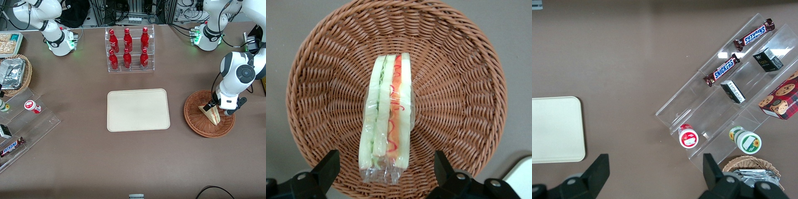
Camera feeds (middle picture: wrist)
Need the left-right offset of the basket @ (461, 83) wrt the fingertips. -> Right: 4 inches.
